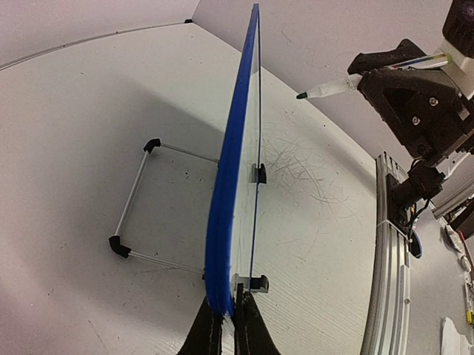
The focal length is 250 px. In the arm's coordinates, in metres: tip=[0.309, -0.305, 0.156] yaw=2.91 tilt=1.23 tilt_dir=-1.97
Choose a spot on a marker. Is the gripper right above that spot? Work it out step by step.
Marker: pixel (437, 61)
Spot straight below the gripper: (160, 332)
Error right in the picture ≈ 0.108 m
Error up in the picture ≈ 0.119 m
Picture right, in the arm's axes = (cos(yaw), sin(yaw)) = (cos(2.91), sin(2.91)) = (-0.973, 0.230)
Picture up, in the arm's axes = (-sin(yaw), cos(yaw)) = (-0.230, -0.973)
Move = error right × picture right + error up × picture up = 0.108 × (-0.973, 0.230) + 0.119 × (-0.230, -0.973) = (-0.132, -0.091) m
New position = tip + move = (0.309, -0.305) + (-0.132, -0.091) = (0.177, -0.396) m
Length of the move = √((-0.132)² + (-0.091)²) = 0.160 m
Lined up (within 0.02 m)? 0.160 ≥ 0.02, so no
